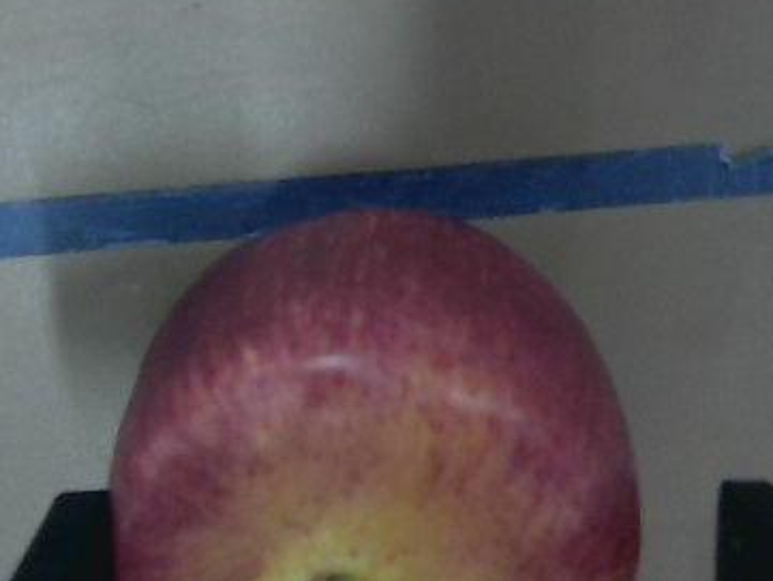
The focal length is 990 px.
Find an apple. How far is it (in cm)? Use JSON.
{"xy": [375, 468], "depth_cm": 11.6}
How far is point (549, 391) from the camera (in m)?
0.123
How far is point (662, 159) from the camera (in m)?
0.168
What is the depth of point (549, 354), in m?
0.128
